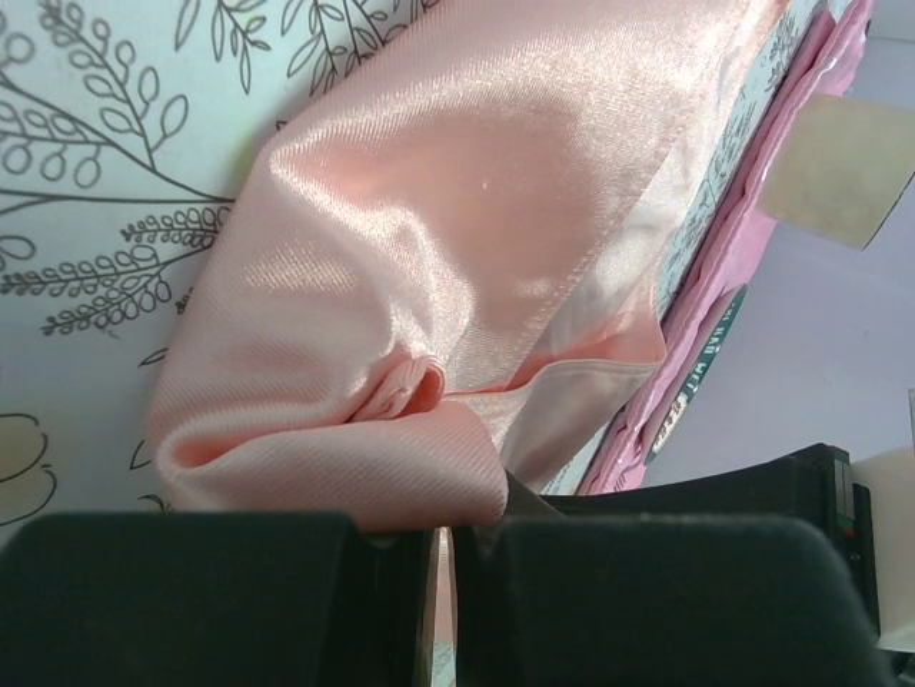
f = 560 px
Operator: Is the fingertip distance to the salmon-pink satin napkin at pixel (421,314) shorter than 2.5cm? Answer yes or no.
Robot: no
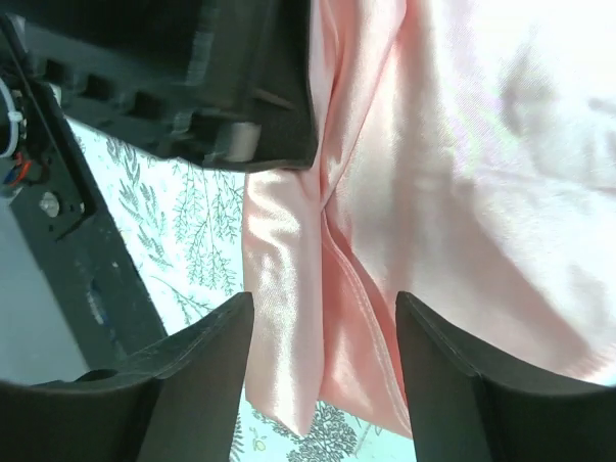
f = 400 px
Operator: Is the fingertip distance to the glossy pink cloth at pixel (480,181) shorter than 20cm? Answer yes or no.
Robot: yes
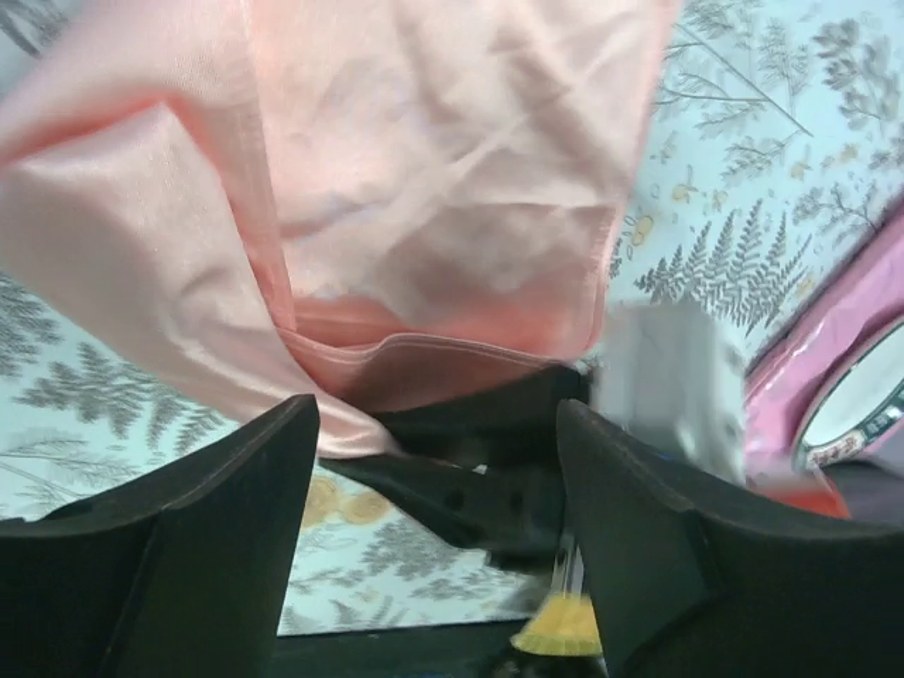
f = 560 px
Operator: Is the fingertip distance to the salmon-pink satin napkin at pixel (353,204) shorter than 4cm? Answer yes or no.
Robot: no
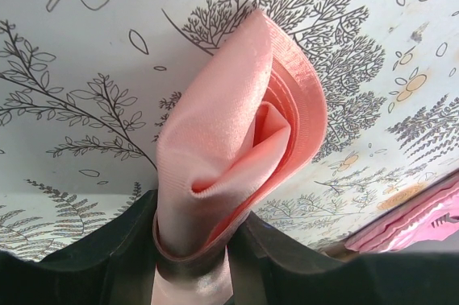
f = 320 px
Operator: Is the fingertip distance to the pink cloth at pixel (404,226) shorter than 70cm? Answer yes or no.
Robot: yes
